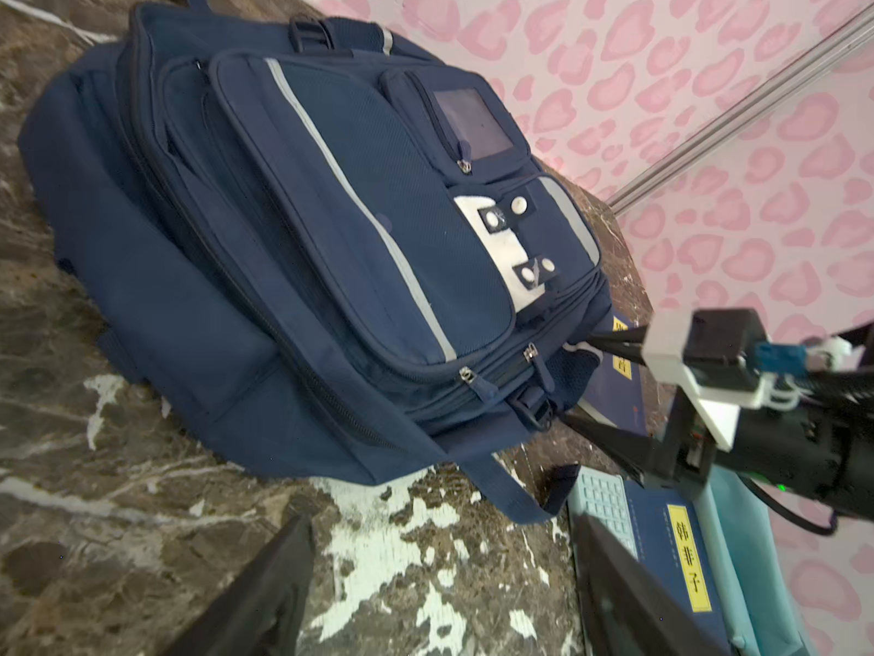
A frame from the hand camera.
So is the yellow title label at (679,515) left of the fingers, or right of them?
right
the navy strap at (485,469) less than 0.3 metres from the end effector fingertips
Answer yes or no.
yes
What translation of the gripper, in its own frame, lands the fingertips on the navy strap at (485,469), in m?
0.035 metres right, 0.122 metres down, 0.136 metres forward
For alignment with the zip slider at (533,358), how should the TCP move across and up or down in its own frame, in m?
0.077 metres right, 0.066 metres down
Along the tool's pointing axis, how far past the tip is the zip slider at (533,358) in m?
~0.191 metres
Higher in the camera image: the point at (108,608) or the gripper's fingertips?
the gripper's fingertips
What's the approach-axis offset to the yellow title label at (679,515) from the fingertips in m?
~0.219 metres
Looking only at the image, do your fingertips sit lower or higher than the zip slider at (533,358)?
lower
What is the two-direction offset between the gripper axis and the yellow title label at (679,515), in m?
0.275 metres right, 0.279 metres down
